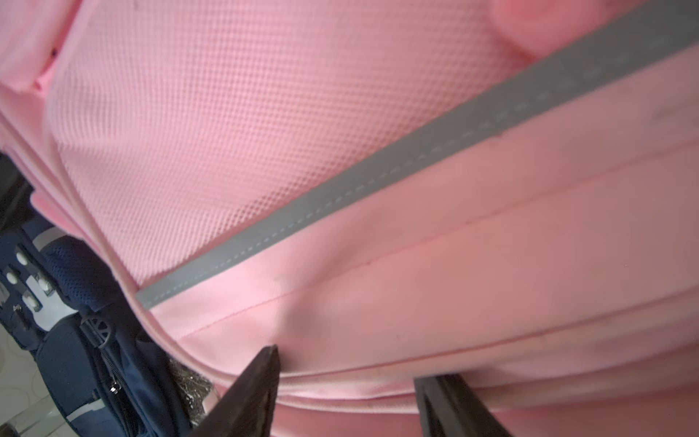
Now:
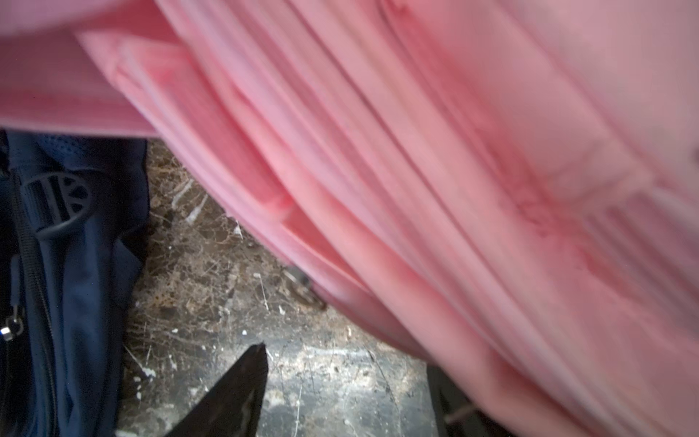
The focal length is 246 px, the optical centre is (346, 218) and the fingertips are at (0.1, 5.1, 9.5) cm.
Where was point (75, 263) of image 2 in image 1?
[123, 358]
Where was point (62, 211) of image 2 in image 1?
[100, 338]
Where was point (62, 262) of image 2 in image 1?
[117, 357]
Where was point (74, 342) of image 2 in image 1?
[138, 394]
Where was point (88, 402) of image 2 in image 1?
[159, 420]
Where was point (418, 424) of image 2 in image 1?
out of view
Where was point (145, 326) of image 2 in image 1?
[178, 372]
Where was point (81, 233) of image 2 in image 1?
[116, 343]
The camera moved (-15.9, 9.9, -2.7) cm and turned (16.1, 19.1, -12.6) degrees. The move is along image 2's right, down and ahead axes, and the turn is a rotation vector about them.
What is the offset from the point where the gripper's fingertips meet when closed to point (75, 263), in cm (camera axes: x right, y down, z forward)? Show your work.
Same point in image 1: (123, 358)
Lens distortion: small
Corrected for the turn = (123, 358) rotated by (-16.1, -19.1, 12.6) degrees = (-324, 498)
Disparity in x = -324 - 75 = -399 px
Pixels from centre = -324 - 346 = -670 px
Depth = (focal length × move right - pixels from centre × move ahead) / disparity = (246 × (-15.9) - (-670) × (-2.7)) / (-399) = (-3911.4 - 1809) / (-399) = -5720.4 / (-399) = 14.3 cm
Right of the camera ≈ -15.9 cm
Down from the camera ≈ 2.5 cm
Offset = (right, down, depth) - fingertips = (-15.9, 2.5, 14.3) - (0.1, 5.1, 9.5) = (-16.0, -2.6, 4.8) cm
Would the fingertips close on that exact spot? no
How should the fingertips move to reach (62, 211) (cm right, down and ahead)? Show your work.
Same point in image 1: (100, 338)
Lens distortion: small
Corrected for the turn = (100, 338) rotated by (-16.1, -19.1, 12.6) degrees = (-366, 446)
Disparity in x = -366 - 62 = -428 px
Pixels from centre = -366 - 346 = -712 px
Depth = (focal length × move right - pixels from centre × move ahead) / disparity = (246 × (-15.9) - (-712) × (-2.7)) / (-428) = (-3911.4 - 1922.4) / (-428) = -5833.8 / (-428) = 13.6 cm
Right of the camera = (x - centre x) × depth / focal length = (62 - 346) × 13.6 / 246 = -15.7 cm
Down from the camera = (y - centre y) × depth / focal length = (211 - 218) × 13.6 / 246 = -0.4 cm
Offset = (right, down, depth) - fingertips = (-15.7, -0.4, 13.6) - (0.1, 5.1, 9.5) = (-15.8, -5.5, 4.1) cm
Would the fingertips close on that exact spot? no
